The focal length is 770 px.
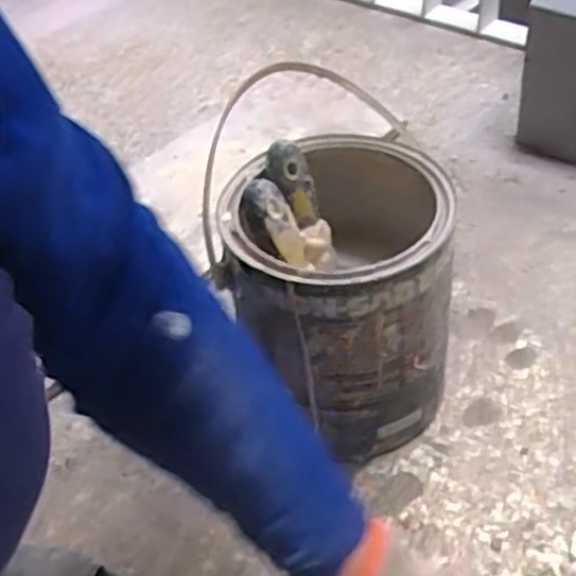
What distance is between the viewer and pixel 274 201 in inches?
21.42

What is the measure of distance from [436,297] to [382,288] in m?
0.059

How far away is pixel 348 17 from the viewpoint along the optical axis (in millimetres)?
1170

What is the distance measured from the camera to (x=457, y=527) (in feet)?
1.803

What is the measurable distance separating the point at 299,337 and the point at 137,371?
16.5cm

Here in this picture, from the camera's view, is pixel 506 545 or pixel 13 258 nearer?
pixel 13 258

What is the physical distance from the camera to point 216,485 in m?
0.406

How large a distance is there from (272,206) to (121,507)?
10.01 inches

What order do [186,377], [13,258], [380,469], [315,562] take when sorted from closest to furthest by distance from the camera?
[13,258], [186,377], [315,562], [380,469]

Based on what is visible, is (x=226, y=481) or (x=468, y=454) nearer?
(x=226, y=481)

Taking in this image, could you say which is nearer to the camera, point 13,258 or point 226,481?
point 13,258

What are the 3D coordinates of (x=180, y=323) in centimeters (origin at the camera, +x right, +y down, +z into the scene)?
(-5.0, 1.6, 36.4)

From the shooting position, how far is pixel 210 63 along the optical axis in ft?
3.686

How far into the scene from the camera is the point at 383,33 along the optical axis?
3.630 ft

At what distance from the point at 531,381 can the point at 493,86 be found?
490 mm

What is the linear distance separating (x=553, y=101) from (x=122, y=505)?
595 mm

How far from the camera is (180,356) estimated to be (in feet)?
1.188

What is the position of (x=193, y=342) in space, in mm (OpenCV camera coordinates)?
(-44, 25, 366)

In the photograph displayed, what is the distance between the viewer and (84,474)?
62.0cm

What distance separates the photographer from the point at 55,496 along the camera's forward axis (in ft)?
1.989

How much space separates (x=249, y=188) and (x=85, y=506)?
272mm

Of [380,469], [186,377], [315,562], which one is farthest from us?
[380,469]

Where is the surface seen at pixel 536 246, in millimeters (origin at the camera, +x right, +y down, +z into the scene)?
(246, -41, 745)
